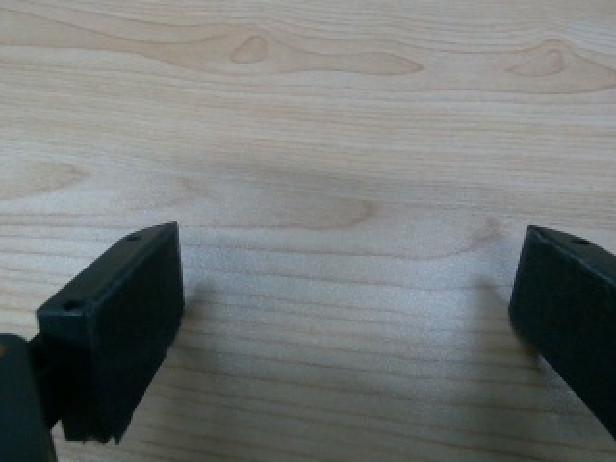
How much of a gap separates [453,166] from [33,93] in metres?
0.14

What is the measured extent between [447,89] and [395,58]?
2.1 centimetres

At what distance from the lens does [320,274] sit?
11.0 centimetres

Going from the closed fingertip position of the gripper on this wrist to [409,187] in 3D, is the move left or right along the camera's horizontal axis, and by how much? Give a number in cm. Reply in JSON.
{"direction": "right", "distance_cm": 2.1}

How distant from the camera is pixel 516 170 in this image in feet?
0.41

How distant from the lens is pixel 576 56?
0.15 metres

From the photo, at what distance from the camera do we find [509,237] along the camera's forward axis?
116 millimetres

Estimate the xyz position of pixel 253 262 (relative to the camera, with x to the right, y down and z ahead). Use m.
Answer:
(-0.015, 0.008, 0.111)

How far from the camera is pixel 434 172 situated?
125 millimetres

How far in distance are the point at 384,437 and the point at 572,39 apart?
15.0cm

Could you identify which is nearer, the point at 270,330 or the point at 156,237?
the point at 156,237

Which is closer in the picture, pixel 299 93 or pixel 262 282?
pixel 262 282

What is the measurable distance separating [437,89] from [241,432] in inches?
4.64

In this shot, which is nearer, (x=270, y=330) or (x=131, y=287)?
(x=131, y=287)

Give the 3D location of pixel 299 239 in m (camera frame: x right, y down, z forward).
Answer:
(-0.002, 0.002, 0.114)

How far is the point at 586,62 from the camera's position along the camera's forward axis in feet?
0.48

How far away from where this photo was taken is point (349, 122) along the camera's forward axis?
0.13m

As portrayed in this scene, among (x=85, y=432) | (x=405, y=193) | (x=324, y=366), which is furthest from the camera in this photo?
(x=405, y=193)

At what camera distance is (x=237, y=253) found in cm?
11.2

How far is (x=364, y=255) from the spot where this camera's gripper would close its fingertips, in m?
0.007

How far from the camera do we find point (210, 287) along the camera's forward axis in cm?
10.8

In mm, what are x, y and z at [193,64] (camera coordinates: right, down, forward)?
(-39, -57, 142)

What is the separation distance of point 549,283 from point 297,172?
0.235 ft

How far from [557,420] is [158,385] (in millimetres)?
92

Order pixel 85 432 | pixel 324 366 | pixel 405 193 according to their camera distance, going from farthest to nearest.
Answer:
pixel 405 193 > pixel 324 366 > pixel 85 432

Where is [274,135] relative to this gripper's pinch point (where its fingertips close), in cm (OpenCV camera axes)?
(-1.9, -3.6, 1.7)

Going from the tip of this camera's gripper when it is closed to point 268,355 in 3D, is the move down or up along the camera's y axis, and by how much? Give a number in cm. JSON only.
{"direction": "down", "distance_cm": 2.3}
